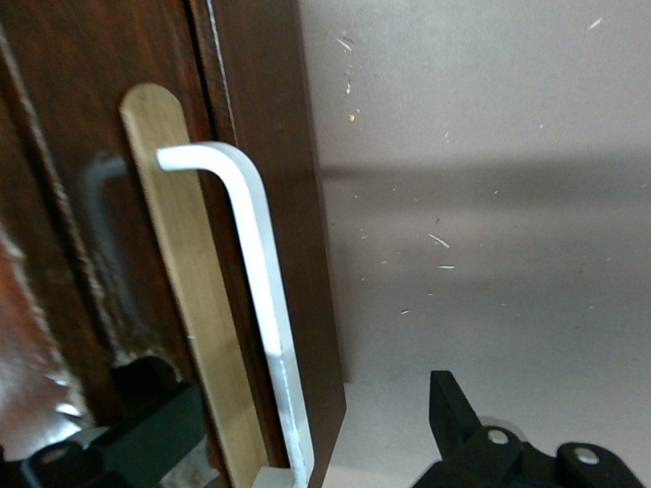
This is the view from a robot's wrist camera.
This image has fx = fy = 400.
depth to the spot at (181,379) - 144 mm
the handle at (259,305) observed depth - 141 mm
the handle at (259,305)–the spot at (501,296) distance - 204 mm
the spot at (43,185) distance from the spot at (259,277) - 67 mm
